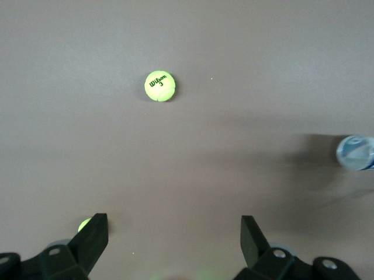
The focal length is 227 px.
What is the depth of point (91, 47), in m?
0.533
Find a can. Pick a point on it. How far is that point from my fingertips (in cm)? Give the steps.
Where the fingertips would meet: at (174, 227), depth ≈ 16.4 cm
Can: at (356, 153), depth ≈ 53.3 cm
Forward = object depth - fingertip depth = 53.3 - 16.4 = 36.9 cm
Right of the fingertips ≈ 40.9 cm
Down from the fingertips ≈ -3.7 cm
Total distance = √(forward² + right² + down²) = √(36.9² + 40.9² + (-3.7)²) = 55.2 cm
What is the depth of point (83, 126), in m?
0.574
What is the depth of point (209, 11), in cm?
51.7
